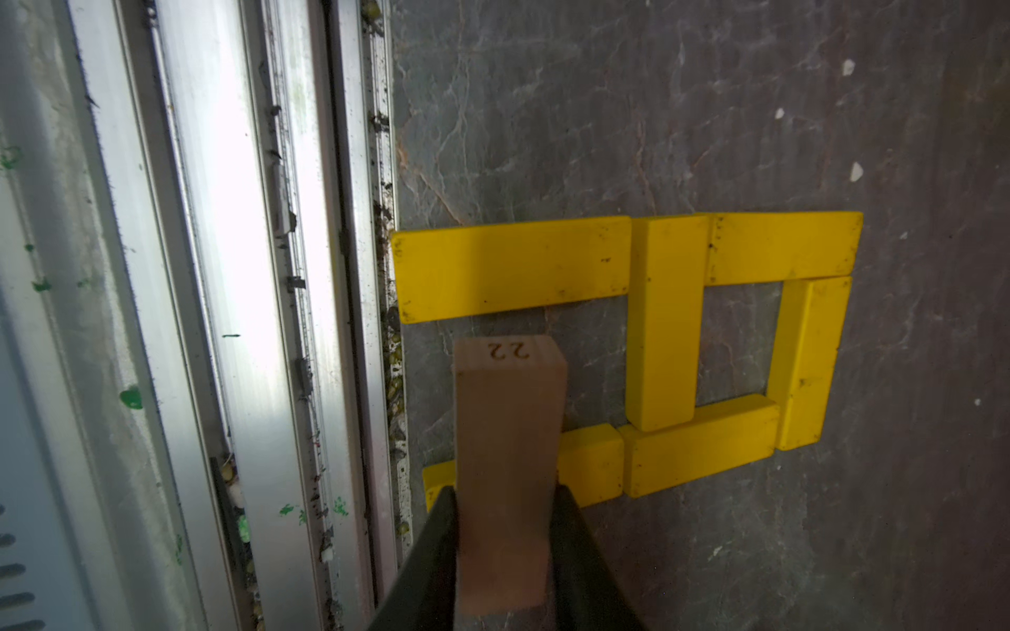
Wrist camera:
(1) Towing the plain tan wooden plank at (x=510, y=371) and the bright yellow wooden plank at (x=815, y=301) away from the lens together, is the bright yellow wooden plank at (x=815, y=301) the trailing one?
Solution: no
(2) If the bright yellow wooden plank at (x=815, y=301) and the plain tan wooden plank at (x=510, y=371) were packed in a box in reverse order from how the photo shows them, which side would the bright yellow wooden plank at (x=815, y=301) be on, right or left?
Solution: left
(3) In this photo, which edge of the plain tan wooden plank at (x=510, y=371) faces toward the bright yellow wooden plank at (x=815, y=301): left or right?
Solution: right
